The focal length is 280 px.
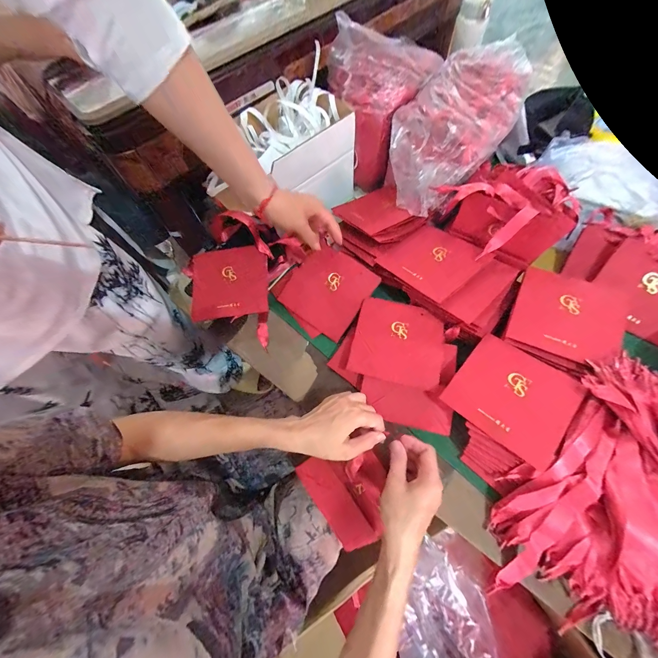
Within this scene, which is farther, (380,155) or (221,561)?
(380,155)

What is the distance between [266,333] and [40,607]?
15.00 inches

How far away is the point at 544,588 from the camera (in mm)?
336

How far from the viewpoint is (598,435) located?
346mm

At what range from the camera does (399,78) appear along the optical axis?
475 millimetres

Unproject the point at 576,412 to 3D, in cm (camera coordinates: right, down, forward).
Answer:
(32.3, 10.9, 36.0)

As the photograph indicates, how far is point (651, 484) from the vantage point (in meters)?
0.314

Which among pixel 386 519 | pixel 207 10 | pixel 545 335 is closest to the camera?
pixel 386 519

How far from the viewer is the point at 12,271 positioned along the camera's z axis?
31.5cm

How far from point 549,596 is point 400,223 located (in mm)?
551

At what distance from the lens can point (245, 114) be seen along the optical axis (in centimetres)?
48.4

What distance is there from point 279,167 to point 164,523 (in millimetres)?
487

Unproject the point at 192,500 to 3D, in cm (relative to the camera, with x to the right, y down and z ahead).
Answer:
(-14.8, 18.6, 30.0)

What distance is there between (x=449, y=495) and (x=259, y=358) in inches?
14.51

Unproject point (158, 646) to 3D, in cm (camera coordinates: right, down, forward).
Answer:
(-12.1, 22.5, 19.6)

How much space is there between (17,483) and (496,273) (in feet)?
1.968

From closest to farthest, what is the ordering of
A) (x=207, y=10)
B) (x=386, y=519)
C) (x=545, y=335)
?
(x=386, y=519)
(x=545, y=335)
(x=207, y=10)

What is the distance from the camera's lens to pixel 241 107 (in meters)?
0.482

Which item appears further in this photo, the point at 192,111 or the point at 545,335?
the point at 545,335

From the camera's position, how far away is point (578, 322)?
1.323 ft

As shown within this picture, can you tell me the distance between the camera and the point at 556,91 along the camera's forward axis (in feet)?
2.070

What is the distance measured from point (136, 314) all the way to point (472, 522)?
0.616 m

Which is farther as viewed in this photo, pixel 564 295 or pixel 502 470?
pixel 564 295
